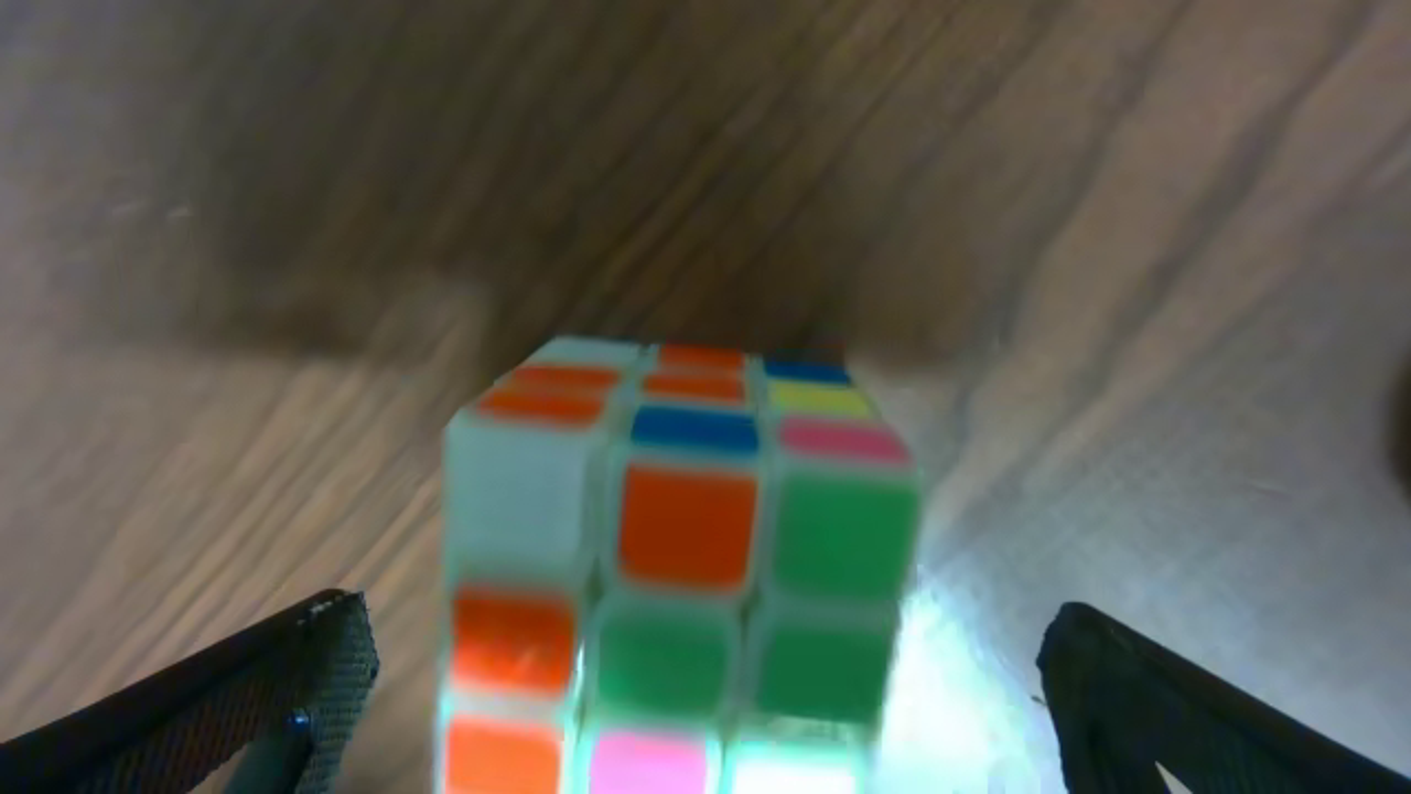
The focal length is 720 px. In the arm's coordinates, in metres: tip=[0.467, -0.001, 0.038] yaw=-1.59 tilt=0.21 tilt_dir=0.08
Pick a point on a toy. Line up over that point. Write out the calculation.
Toy: pixel (684, 495)
Where the gripper would land: (697, 656)
Error right in the picture: about -0.001 m
Error up in the picture: about 0.026 m
Picture right, in the arm's axes = (cos(yaw), sin(yaw)) = (cos(-1.59), sin(-1.59)) = (-0.019, -1.000)
Picture up, in the arm's axes = (-sin(yaw), cos(yaw)) = (1.000, -0.019)
Move = error right * picture right + error up * picture up = -0.001 * (-0.019, -1.000) + 0.026 * (1.000, -0.019) = (0.026, 0.001) m
New position = tip + move = (0.467, -0.001) + (0.026, 0.001) = (0.493, 0.000) m
Distance to move = sqrt(0.026^2 + 0.001^2) = 0.026 m
Lined up before the move (within 0.02 m)? 0.026 >= 0.02, so no
